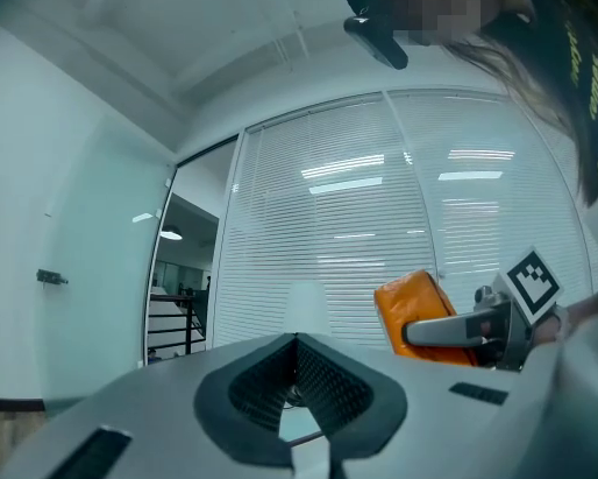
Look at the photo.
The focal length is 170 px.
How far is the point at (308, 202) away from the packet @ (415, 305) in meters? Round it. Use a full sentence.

The straight-line distance between the point at (308, 202) and the packet @ (415, 305) is 0.81 m.

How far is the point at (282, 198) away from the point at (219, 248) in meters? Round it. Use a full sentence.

The straight-line distance between the point at (282, 198) and the point at (219, 248) is 0.48 m.

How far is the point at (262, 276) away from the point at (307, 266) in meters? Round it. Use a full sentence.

The straight-line distance between the point at (262, 276) and the point at (307, 266) is 0.24 m.

